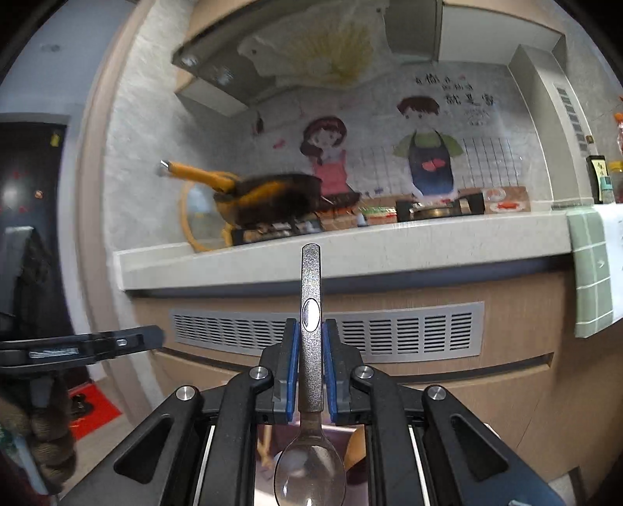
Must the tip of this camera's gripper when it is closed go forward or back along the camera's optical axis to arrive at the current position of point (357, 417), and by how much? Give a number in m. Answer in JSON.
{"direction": "back", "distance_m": 0.062}

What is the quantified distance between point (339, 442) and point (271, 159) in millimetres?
996

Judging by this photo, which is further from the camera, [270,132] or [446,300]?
[270,132]

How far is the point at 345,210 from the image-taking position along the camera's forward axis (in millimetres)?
873

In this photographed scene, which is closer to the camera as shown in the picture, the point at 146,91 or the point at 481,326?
the point at 481,326

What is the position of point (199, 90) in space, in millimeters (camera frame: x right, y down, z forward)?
(-451, -708, 712)

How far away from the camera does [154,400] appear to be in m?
0.538

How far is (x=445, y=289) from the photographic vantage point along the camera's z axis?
27.0 centimetres

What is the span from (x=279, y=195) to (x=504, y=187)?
2.608 feet

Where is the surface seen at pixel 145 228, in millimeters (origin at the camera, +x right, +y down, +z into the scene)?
(-508, -109, 609)

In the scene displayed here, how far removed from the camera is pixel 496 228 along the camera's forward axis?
0.700ft

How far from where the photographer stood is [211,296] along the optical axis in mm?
413

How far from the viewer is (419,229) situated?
0.250 metres

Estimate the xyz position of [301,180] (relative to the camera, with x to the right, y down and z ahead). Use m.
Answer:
(-0.019, -0.203, 0.561)

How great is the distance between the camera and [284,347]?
9.5cm

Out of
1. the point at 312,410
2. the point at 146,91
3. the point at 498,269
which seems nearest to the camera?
the point at 312,410

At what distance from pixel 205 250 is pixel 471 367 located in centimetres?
83.8

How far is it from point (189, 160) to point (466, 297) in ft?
3.125

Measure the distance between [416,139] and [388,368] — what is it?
786 mm

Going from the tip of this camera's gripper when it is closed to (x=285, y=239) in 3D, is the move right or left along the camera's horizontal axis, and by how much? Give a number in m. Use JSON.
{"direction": "left", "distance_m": 0.033}

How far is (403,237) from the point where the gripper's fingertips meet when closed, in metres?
0.180

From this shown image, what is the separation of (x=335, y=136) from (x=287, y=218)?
0.473 meters

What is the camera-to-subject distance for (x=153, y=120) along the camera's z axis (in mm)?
594

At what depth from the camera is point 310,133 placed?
86.9 centimetres

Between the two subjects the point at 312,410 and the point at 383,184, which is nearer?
the point at 312,410

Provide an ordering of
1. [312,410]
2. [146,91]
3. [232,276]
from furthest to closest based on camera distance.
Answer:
[146,91]
[232,276]
[312,410]

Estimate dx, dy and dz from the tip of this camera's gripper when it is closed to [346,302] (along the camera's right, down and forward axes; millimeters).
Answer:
(49, 15, 191)
